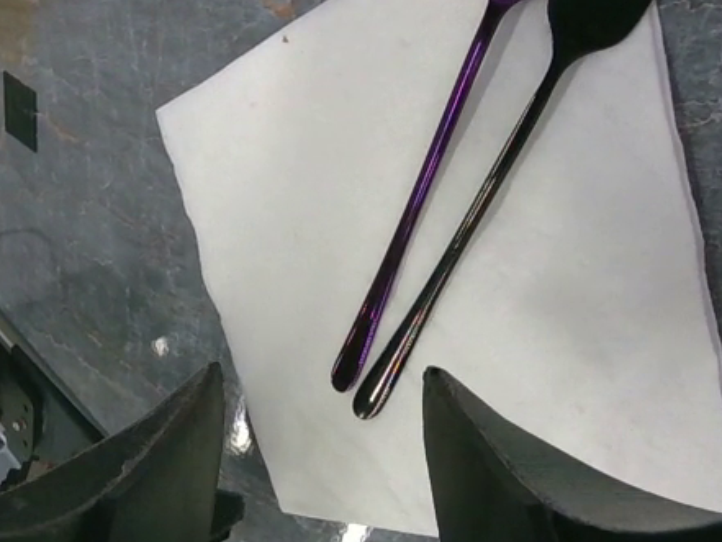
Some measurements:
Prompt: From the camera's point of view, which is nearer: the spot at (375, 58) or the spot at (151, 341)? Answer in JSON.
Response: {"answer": "spot at (375, 58)"}

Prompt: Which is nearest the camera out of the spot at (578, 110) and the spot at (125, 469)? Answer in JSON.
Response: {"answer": "spot at (125, 469)"}

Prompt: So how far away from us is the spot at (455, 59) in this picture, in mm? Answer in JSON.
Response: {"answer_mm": 197}

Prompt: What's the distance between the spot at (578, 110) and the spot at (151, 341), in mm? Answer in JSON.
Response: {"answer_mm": 258}

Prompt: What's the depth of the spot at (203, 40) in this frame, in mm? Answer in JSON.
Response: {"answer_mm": 264}

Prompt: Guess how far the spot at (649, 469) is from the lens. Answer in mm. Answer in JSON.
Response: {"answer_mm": 191}

